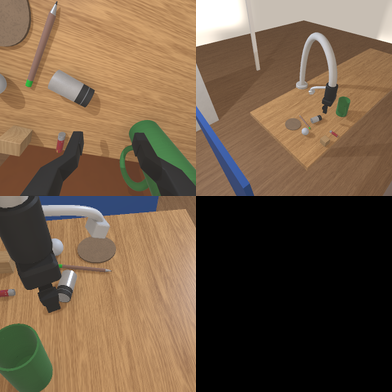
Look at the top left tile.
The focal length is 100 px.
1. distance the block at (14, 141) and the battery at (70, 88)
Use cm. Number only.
15
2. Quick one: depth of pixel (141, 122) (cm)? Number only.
20
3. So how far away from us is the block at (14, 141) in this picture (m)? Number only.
0.18
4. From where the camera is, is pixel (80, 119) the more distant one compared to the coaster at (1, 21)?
yes
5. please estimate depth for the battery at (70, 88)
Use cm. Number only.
14
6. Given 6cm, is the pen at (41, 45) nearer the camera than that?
no
